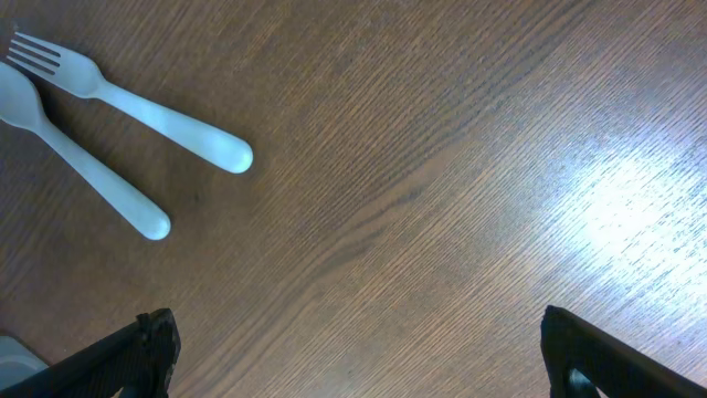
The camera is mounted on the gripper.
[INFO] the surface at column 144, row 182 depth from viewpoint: 24.1 cm
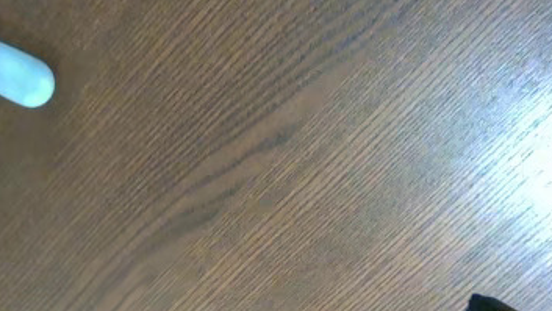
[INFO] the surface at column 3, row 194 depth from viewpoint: 22.6 cm
